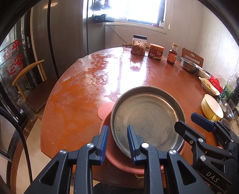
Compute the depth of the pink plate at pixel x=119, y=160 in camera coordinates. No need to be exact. 0.11 m
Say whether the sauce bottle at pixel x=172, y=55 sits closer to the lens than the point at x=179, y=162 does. no
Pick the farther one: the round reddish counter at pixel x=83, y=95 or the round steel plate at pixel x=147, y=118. the round reddish counter
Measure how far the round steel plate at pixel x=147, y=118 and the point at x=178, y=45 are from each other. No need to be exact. 1.54 m
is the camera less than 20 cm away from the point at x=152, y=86 yes
